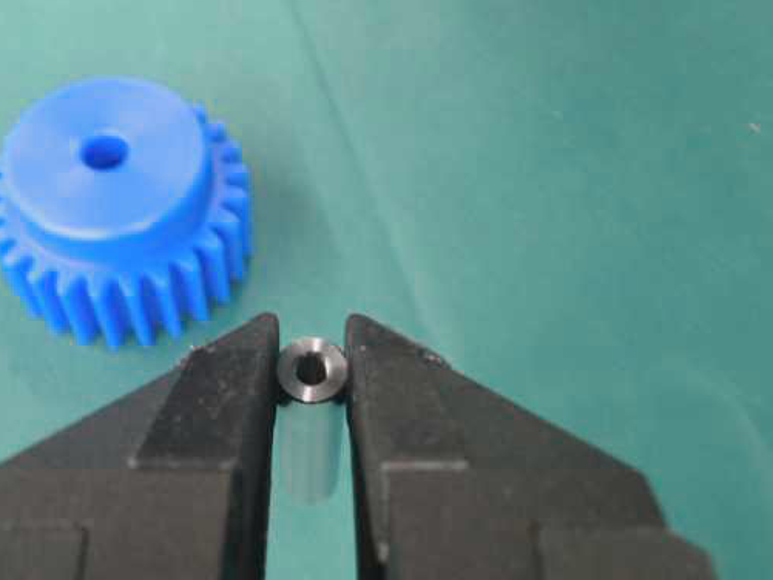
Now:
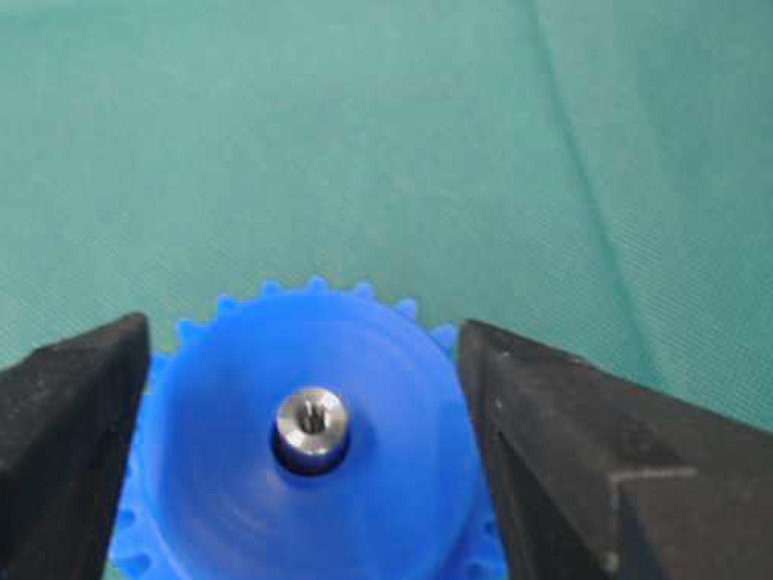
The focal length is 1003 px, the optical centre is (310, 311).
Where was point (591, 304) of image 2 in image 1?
[314, 114]
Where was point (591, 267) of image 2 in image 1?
[314, 93]
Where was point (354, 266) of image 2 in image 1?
hidden
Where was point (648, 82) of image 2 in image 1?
out of view
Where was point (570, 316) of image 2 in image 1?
[300, 122]
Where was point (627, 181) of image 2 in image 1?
[339, 41]
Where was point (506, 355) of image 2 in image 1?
on the gripper
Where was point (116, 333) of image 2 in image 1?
on the gripper
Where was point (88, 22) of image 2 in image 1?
out of view
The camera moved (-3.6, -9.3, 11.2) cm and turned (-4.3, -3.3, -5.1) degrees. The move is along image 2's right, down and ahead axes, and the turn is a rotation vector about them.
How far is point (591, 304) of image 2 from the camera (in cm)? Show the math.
Same point in image 1: (314, 114)
Lens distortion: small
Without the rotation = (314, 114) rotated by (4.3, 3.3, 5.1) degrees = (394, 38)
Disparity in y = 38 - 304 = -266 px
Pixels from centre = 38 - 311 = -273 px
Depth = (focal length × move down - pixels from centre × move ahead) / disparity = (1003 × (-9.3) - (-273) × 11.2) / (-266) = (-9327.9 - (-3057.6)) / (-266) = -6270.3 / (-266) = 23.6 cm
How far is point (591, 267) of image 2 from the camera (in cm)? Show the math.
Same point in image 1: (314, 93)
Lens distortion: small
Without the rotation = (314, 93) rotated by (4.3, 3.3, 5.1) degrees = (396, 16)
Disparity in y = 16 - 267 = -251 px
Pixels from centre = 16 - 311 = -295 px
Depth = (focal length × move down - pixels from centre × move ahead) / disparity = (1003 × (-9.3) - (-295) × 11.2) / (-251) = (-9327.9 - (-3304)) / (-251) = -6023.9 / (-251) = 24.0 cm
